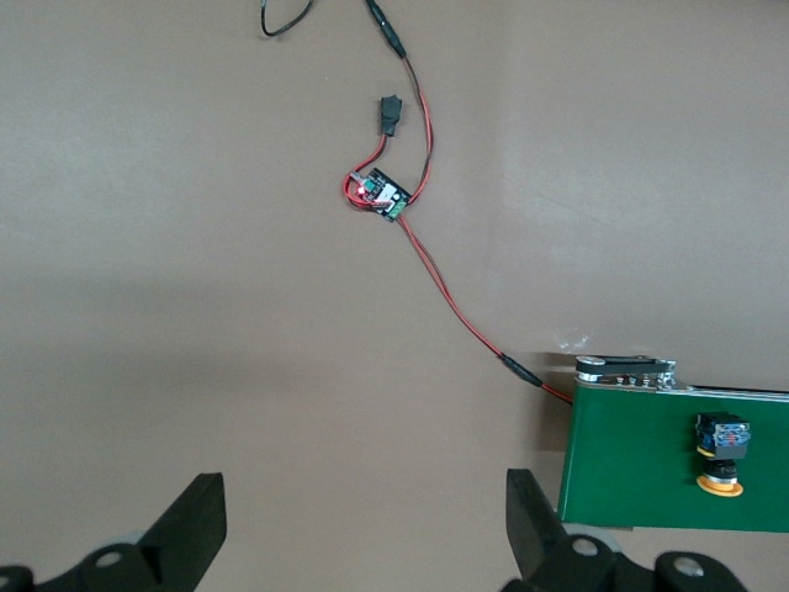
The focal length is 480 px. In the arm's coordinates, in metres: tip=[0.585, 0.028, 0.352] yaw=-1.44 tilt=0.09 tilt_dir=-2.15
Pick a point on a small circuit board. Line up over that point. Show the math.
Small circuit board: pixel (379, 190)
Where the gripper would land: (366, 310)
Offset right in the picture ≈ 0.018 m
Offset up in the picture ≈ 0.127 m
Picture right, in the arm's axes = (cos(yaw), sin(yaw)) = (cos(-1.44), sin(-1.44)) = (0.130, -0.991)
Picture up, in the arm's axes = (-sin(yaw), cos(yaw)) = (0.991, 0.130)
Move = offset right × picture right + offset up × picture up = 0.018 × (0.130, -0.991) + 0.127 × (0.991, 0.130) = (0.128, -0.001) m
Target = tip + move = (0.585, 0.028) + (0.128, -0.001) = (0.713, 0.027) m
Length of the move = √(0.128² + (-0.001)²) = 0.128 m
Lined up before the move (within 0.02 m)? 0.128 ≥ 0.02, so no
